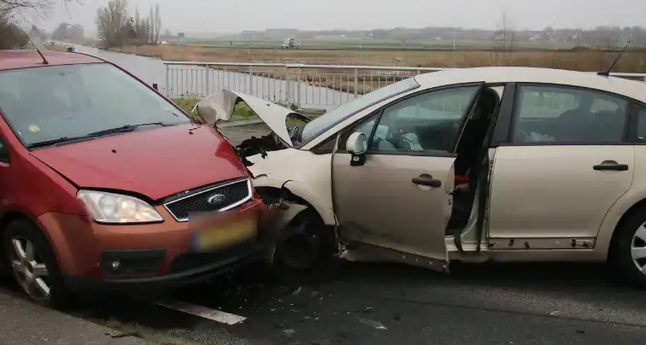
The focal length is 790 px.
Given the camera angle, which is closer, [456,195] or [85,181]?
[85,181]

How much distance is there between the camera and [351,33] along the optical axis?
24.2m

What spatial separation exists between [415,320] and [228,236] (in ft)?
4.32

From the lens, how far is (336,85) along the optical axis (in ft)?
54.6

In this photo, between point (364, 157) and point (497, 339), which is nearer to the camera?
point (497, 339)

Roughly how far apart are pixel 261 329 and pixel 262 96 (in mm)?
13052

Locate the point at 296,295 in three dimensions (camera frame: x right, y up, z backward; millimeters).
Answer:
(-184, -857, -5602)

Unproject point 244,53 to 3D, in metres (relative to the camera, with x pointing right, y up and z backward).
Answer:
(-2.29, 3.48, -23.01)

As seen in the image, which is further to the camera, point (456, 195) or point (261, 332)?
point (456, 195)

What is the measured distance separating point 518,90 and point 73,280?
11.0 ft

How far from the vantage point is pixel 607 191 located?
5.52 metres

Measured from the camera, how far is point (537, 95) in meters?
5.78

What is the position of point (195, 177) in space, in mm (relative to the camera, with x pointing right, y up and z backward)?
(-823, -30, -5091)

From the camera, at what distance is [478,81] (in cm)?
586

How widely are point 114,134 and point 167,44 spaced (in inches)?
590

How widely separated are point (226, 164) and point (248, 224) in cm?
45

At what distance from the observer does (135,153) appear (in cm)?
518

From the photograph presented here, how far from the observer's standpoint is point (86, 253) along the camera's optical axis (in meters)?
4.77

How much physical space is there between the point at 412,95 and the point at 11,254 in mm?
3014

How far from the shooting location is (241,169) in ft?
18.0

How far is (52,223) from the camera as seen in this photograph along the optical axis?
4848mm
